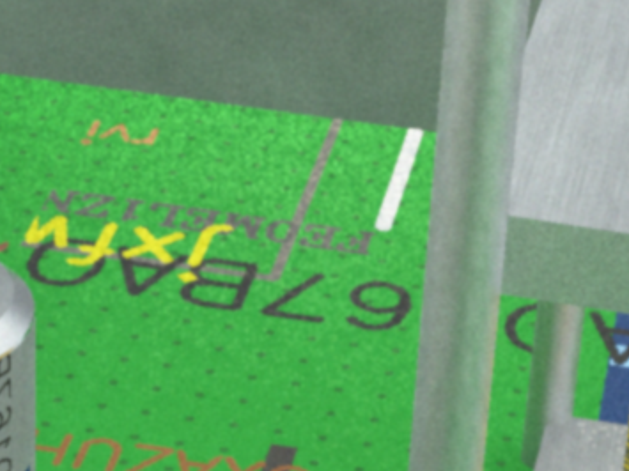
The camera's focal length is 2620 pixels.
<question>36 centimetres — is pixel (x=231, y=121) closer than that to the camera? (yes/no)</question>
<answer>No</answer>
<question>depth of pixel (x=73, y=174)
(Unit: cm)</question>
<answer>It's 85.1 centimetres away.</answer>
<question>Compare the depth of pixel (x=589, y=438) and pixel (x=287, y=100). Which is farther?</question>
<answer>I think pixel (x=287, y=100).</answer>
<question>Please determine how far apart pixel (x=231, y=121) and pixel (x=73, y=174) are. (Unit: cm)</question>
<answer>Roughly 6.5 centimetres in a straight line.</answer>
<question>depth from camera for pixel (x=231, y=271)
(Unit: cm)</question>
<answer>Pixel (x=231, y=271) sits about 80.2 centimetres away.</answer>
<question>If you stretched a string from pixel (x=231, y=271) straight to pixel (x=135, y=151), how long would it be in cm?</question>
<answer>roughly 8.2 centimetres</answer>
